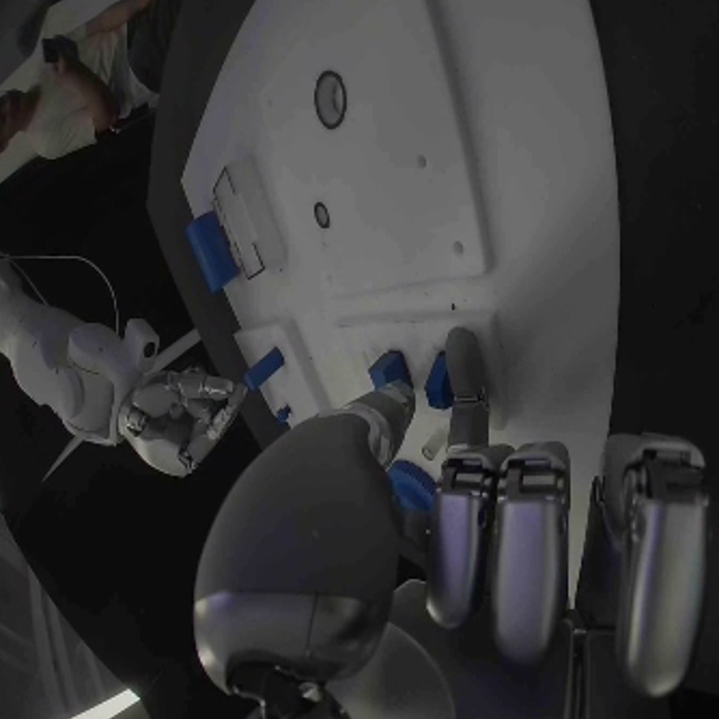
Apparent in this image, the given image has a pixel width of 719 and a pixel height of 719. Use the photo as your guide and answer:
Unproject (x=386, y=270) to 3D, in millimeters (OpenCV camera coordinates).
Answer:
(13, -36, 145)

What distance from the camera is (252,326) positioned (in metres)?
0.339

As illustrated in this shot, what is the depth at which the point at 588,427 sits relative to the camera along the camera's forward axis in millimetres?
103

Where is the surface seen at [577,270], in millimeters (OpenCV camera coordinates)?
(77, -29, 86)

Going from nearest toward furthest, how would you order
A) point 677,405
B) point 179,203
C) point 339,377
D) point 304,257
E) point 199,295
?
1. point 677,405
2. point 304,257
3. point 339,377
4. point 179,203
5. point 199,295

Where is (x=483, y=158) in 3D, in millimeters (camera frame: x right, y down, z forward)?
(43, -62, 96)

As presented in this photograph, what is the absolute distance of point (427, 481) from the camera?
0.215m

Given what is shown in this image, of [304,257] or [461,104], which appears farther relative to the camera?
[304,257]

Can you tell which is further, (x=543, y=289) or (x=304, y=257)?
(x=304, y=257)

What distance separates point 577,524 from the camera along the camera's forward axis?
0.126 m

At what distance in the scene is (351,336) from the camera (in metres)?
0.192

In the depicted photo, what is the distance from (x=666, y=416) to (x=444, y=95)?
136 millimetres

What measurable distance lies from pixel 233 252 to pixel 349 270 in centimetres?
15.5

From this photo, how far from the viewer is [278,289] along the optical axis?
255 millimetres

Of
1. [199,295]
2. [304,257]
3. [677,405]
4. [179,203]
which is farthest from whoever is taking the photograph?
[199,295]

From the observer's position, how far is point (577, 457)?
113 millimetres

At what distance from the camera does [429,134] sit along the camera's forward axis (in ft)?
0.323

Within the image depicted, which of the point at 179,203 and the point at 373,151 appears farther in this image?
the point at 179,203

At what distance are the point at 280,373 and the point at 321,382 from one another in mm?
55

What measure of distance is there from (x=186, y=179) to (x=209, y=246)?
11.3 centimetres

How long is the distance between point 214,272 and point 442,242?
24.1 centimetres

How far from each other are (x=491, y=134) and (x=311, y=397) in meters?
0.231

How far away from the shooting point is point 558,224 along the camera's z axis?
0.085m
